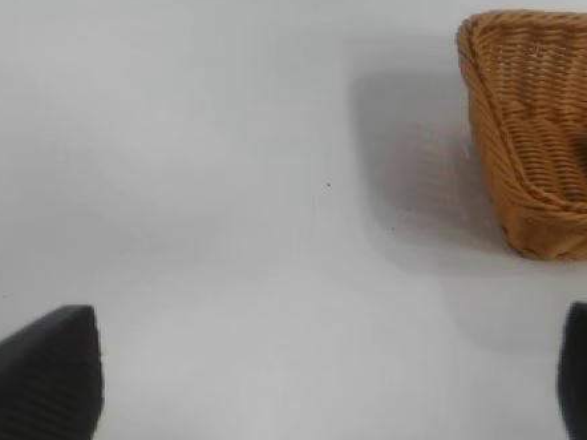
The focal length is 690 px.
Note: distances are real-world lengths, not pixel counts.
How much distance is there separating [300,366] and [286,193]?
132mm

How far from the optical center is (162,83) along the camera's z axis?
544 millimetres

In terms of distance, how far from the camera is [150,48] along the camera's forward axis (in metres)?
0.571

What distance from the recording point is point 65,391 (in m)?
0.112

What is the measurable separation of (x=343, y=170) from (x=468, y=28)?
5.22 inches

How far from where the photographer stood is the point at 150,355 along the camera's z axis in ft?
1.306

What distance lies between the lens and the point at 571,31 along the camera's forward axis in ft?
1.592

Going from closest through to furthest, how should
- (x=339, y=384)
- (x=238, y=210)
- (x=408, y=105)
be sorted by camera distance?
(x=339, y=384) → (x=238, y=210) → (x=408, y=105)

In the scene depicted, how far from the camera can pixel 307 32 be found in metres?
0.595

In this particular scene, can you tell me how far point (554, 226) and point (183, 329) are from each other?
0.223 meters

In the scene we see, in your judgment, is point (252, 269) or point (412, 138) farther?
point (412, 138)

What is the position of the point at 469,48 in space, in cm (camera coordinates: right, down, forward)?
(11.9, -11.6, 45.8)

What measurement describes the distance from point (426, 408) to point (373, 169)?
0.602 feet

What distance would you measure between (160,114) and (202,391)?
0.226 metres

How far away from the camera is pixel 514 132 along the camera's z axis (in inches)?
19.86

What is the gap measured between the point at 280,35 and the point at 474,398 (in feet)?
1.147

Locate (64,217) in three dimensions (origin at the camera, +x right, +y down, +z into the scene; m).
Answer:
(-0.148, -0.002, 0.457)

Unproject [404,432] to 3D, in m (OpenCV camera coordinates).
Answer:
(0.061, 0.117, 0.376)

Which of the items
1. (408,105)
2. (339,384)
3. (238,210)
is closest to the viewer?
(339,384)

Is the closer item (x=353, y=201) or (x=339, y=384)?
(x=339, y=384)

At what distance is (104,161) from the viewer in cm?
49.0

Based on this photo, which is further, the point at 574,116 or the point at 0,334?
the point at 574,116

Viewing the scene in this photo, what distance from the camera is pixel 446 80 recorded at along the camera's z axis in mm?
565
